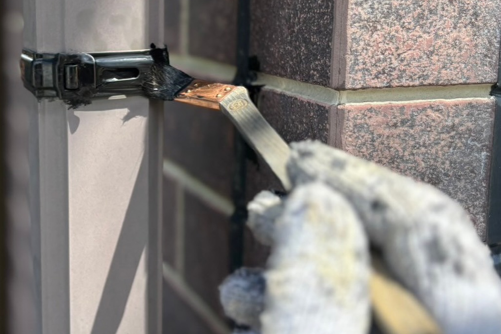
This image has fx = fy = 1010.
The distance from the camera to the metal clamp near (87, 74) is 0.51m.
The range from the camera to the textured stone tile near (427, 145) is 0.52m.
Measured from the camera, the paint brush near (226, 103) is 0.49m away.
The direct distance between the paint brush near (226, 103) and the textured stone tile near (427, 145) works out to 0.11m.
